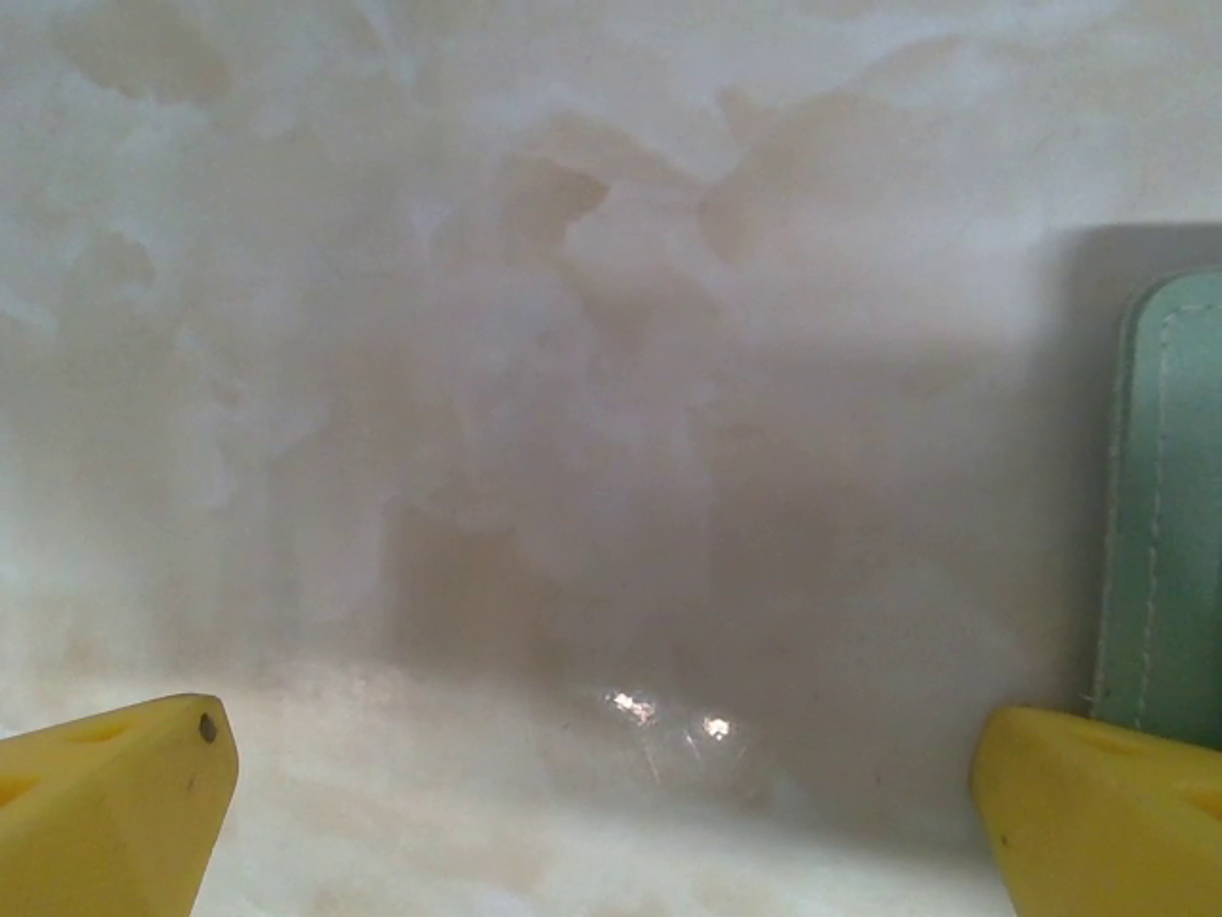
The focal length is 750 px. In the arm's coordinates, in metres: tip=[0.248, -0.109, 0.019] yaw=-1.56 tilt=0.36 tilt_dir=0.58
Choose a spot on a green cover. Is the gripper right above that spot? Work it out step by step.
Green cover: at (1159, 631)
Where the gripper would land: (620, 700)
Gap right in the picture ≈ 0.063 m
Gap up in the picture ≈ 0.016 m
Picture right, in the arm's axes = (cos(yaw), sin(yaw)) = (cos(-1.56), sin(-1.56)) = (0.011, -1.000)
Picture up, in the arm's axes = (-sin(yaw), cos(yaw)) = (1.000, 0.011)
Move = gap right · picture right + gap up · picture up = 0.063 · (0.011, -1.000) + 0.016 · (1.000, 0.011) = (0.017, -0.063) m
Goal = tip + move = (0.248, -0.109) + (0.017, -0.063) = (0.265, -0.172) m
Distance to move = √(0.017² + (-0.063)²) = 0.065 m
Lined up (within 0.02 m)? 0.065 ≥ 0.02, so no
